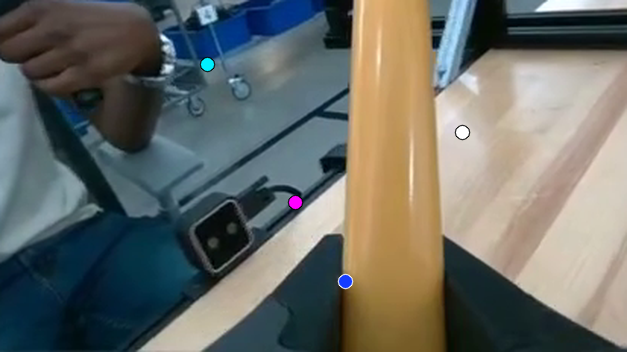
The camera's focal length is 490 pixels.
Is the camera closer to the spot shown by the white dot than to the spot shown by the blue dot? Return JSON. {"value": false}
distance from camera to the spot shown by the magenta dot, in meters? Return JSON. {"value_m": 0.420}
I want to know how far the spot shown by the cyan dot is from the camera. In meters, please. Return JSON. {"value_m": 3.220}
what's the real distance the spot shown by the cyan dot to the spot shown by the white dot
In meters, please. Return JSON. {"value_m": 2.980}
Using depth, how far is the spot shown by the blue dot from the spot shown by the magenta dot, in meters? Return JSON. {"value_m": 0.337}
